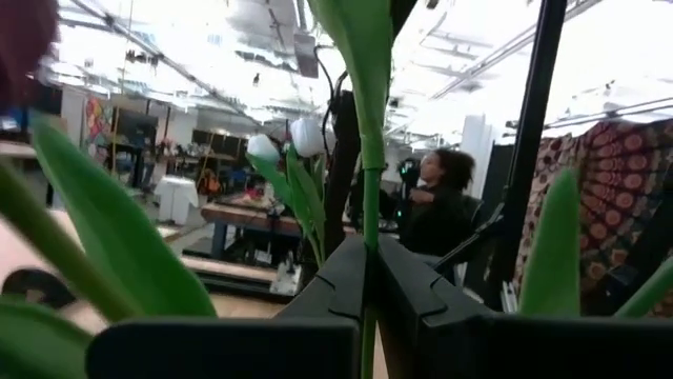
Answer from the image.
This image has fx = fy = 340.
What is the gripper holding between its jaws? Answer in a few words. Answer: A green plant stem
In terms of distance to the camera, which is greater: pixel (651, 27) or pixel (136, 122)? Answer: My answer is pixel (136, 122).
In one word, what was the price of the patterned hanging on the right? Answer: Unknown
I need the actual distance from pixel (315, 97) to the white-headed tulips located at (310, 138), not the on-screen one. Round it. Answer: It comes to 5.1 m.
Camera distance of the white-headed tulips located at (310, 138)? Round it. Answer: It's roughly 0.4 m from the lens.
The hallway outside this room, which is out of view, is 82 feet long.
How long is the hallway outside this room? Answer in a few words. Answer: 82 feet long
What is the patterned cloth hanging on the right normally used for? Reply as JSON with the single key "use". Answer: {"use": "decorating or covering a wall"}
